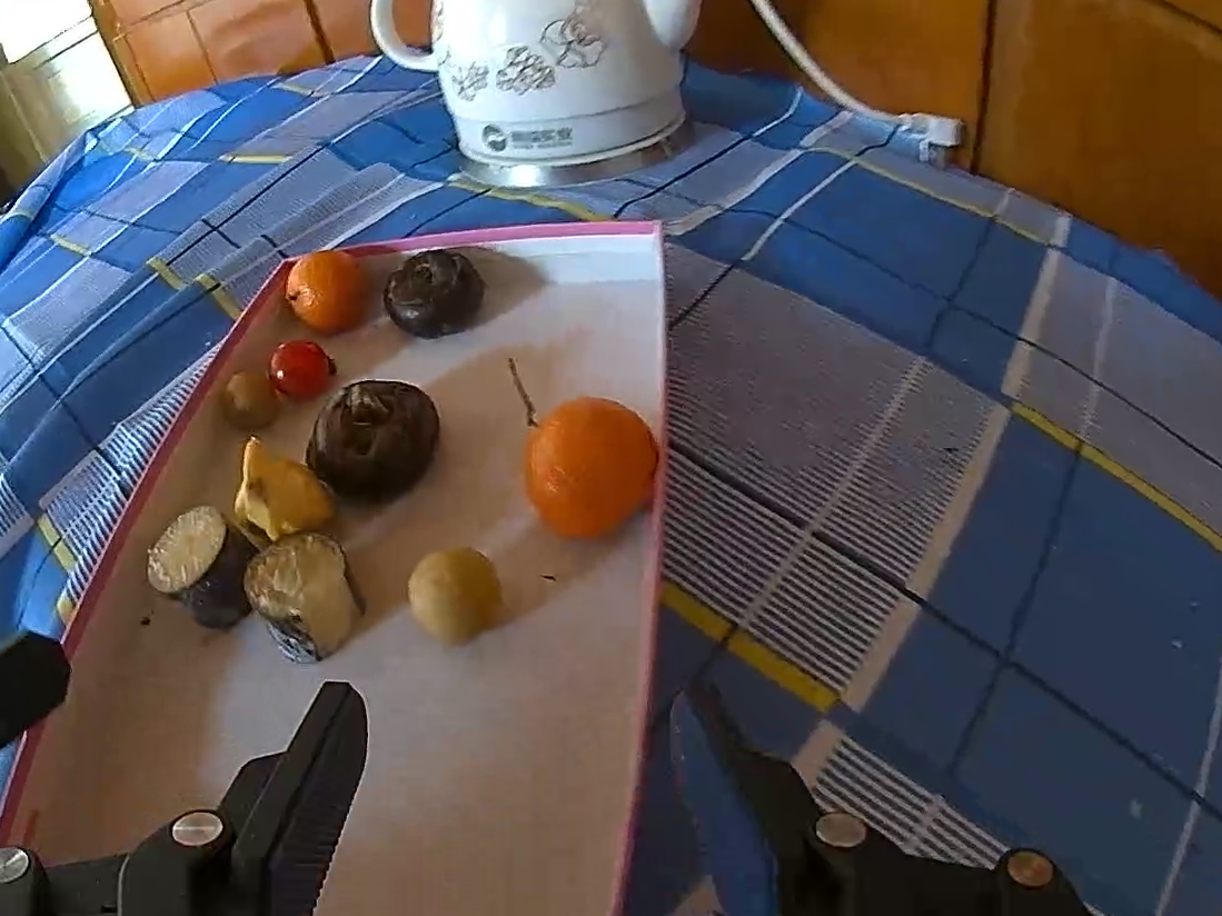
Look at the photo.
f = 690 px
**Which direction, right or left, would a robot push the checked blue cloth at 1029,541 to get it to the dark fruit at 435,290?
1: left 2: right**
1

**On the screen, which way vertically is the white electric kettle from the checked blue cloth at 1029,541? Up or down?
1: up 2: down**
1

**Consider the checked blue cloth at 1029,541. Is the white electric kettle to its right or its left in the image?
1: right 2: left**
2

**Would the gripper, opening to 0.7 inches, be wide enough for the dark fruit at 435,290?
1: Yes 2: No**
2

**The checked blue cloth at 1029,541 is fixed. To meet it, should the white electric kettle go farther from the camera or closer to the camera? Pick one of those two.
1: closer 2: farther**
1

